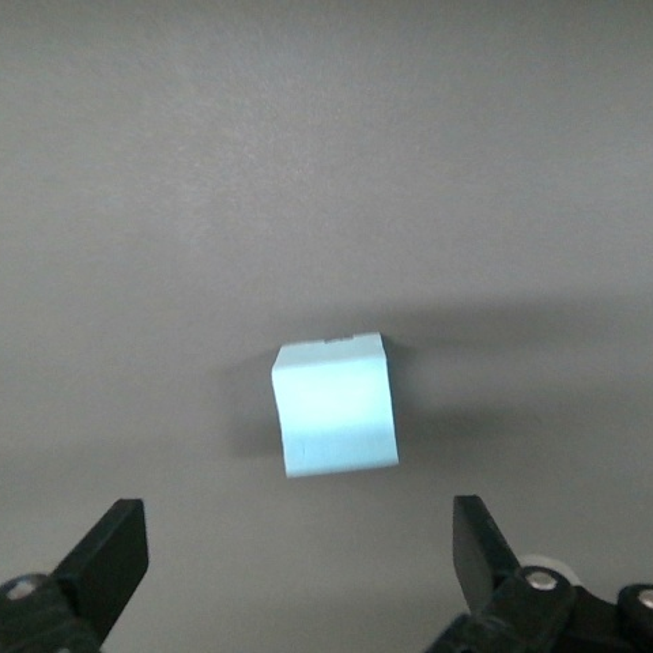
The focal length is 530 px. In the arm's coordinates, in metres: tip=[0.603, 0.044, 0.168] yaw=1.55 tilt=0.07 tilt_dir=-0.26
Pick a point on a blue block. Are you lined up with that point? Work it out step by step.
Blue block: pixel (332, 391)
Going straight down, the gripper lands at: (319, 416)
Error right in the image ≈ 0.007 m
Error up in the image ≈ 0.014 m
Image right, in the arm's axes = (cos(yaw), sin(yaw)) = (cos(1.55), sin(1.55)) = (0.021, 1.000)
Image up, in the arm's axes = (-sin(yaw), cos(yaw)) = (-1.000, 0.021)
Move = error right × image right + error up × image up = 0.007 × (0.021, 1.000) + 0.014 × (-1.000, 0.021) = (-0.014, 0.007) m
New position = tip + move = (0.603, 0.044) + (-0.014, 0.007) = (0.589, 0.051) m
Distance to move = √((-0.014)² + 0.007²) = 0.016 m
Lined up (within 0.02 m)? 0.016 < 0.02, so yes
